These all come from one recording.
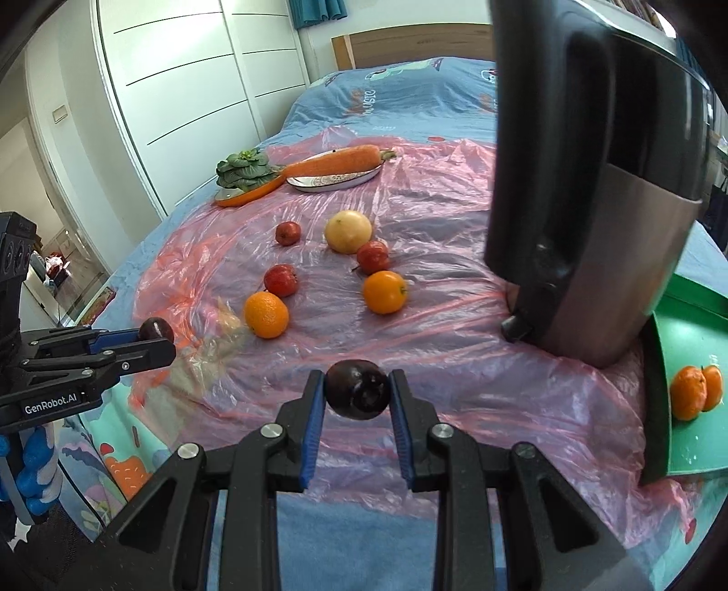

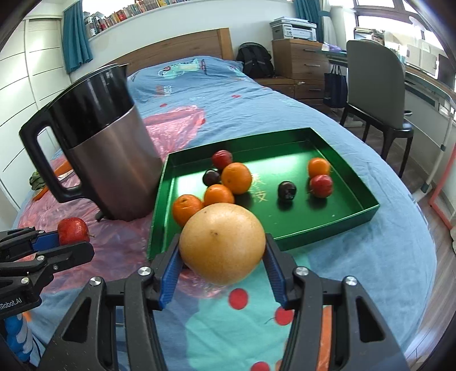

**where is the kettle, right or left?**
Left.

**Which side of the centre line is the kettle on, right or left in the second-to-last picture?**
Right.

